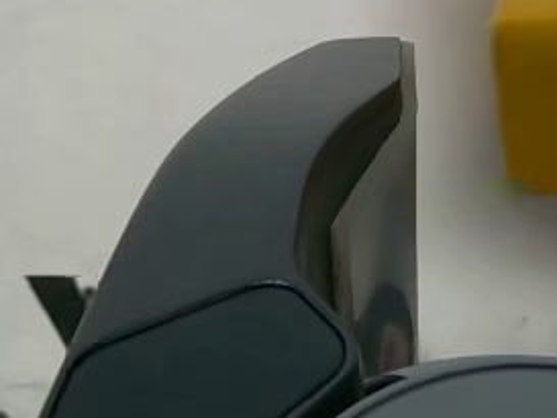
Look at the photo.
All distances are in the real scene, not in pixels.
The segment joining the spot at (x=174, y=325) and the spot at (x=9, y=292) has a length of 23.7 cm.
Of the spot at (x=237, y=31) and the spot at (x=9, y=292), the one sitting further away is the spot at (x=9, y=292).
The picture puts the spot at (x=64, y=290) at a depth of 28.8 cm.
The spot at (x=45, y=278) lies at roughly 28.7 cm from the camera.
From where the picture was taken, the spot at (x=174, y=325) is about 7.7 cm away.
In the real scene, the spot at (x=237, y=31) and the spot at (x=427, y=194) are separated by 6.7 cm, point to point.
